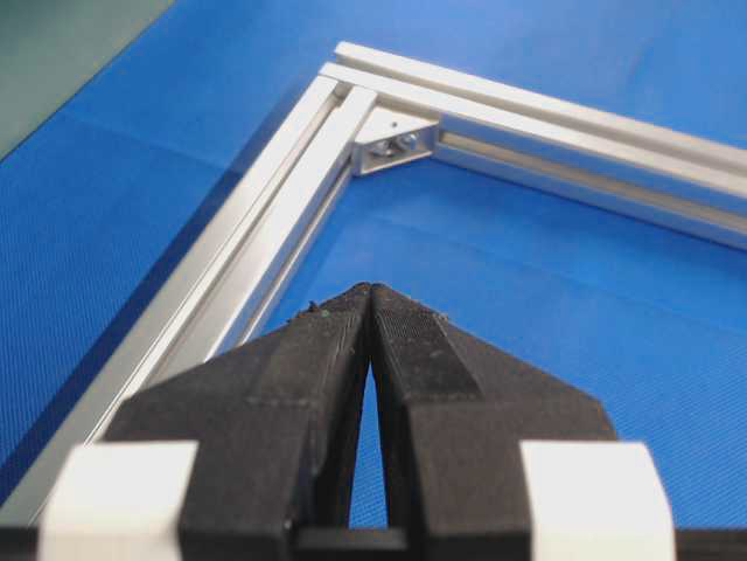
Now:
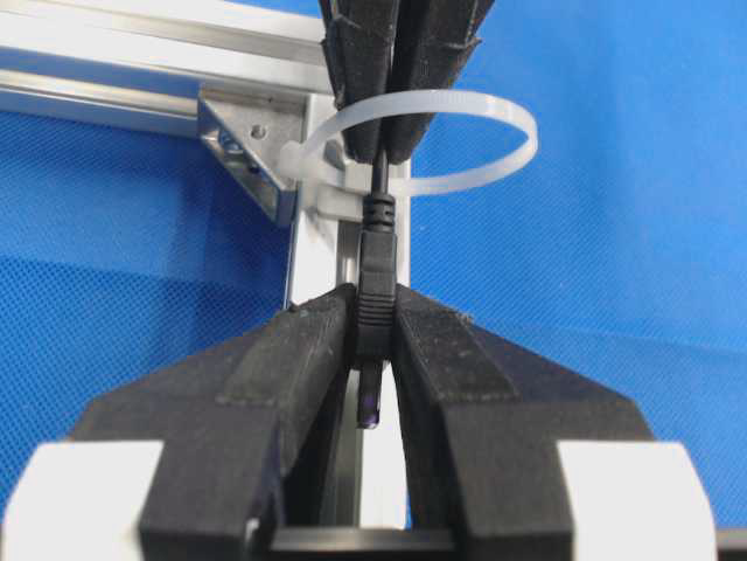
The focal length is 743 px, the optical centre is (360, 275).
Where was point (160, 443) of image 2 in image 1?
on the gripper
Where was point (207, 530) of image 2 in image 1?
on the gripper
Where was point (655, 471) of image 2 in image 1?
on the gripper
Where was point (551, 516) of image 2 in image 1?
on the gripper
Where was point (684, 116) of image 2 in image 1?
out of view
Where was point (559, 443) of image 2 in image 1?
on the gripper
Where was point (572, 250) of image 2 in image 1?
out of view
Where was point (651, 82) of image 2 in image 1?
out of view
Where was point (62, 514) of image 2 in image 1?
on the gripper
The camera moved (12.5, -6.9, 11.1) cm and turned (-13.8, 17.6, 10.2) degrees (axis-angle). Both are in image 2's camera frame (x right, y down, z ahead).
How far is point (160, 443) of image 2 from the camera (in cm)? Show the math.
Same point in image 1: it moves with the camera, so can't triangulate
Depth by eye ≈ 7.0 cm
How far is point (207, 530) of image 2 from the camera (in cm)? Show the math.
Same point in image 1: it moves with the camera, so can't triangulate
Depth by eye ≈ 6.1 cm
